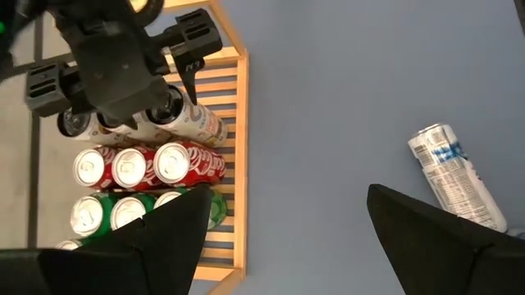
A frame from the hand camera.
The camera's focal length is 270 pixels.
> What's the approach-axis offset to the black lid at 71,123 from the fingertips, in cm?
~25.5 cm
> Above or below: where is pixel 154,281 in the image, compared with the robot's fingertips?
below
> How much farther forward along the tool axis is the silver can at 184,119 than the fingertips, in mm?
~239 mm
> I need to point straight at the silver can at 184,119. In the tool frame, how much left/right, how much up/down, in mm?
left 114 mm and down 24 mm
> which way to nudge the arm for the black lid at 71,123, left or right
left
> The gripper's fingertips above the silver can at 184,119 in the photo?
no
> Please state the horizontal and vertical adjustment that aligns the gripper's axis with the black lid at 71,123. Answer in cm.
left 27.7 cm and down 3.3 cm
